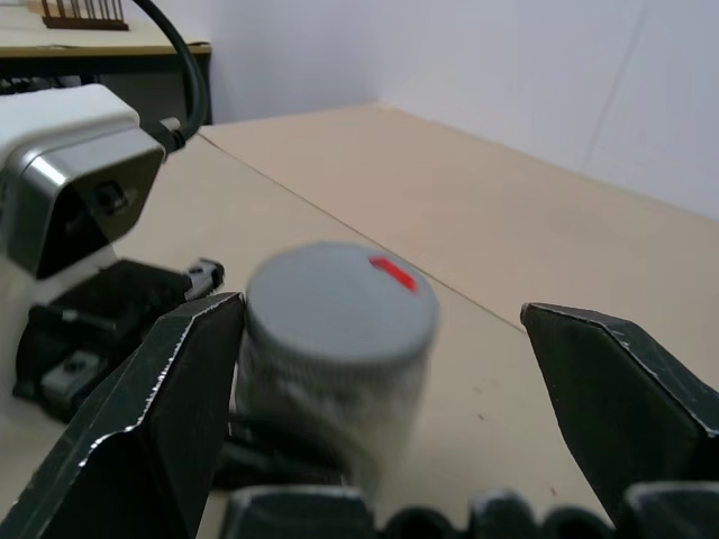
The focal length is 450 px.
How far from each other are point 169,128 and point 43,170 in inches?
2.45

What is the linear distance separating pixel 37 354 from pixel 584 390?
0.15 m

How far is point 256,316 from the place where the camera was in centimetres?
10.3

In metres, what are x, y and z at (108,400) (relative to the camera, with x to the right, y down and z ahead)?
(-0.034, 0.018, 0.060)

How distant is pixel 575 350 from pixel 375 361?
0.04 metres

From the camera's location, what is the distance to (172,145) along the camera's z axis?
168mm

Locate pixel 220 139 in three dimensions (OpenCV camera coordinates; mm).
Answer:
(-196, -190, 649)

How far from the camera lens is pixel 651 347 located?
2.72 inches

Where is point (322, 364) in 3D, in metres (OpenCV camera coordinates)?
(-0.007, 0.021, 0.098)

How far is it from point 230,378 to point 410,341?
4.3cm

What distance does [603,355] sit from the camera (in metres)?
0.07

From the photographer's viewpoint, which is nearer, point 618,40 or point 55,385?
point 55,385

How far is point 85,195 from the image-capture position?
0.12 m

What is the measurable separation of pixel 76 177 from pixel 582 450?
133 mm

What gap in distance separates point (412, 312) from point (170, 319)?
0.200ft

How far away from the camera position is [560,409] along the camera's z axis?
87mm

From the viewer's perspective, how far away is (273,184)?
530 mm

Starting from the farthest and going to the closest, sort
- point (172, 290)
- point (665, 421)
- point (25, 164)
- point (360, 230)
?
point (360, 230), point (172, 290), point (25, 164), point (665, 421)

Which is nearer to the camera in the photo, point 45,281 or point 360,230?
point 45,281

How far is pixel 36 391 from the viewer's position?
0.428ft

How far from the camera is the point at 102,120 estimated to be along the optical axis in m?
0.13

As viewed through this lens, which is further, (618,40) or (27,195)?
(618,40)

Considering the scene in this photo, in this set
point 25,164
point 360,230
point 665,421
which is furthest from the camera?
point 360,230
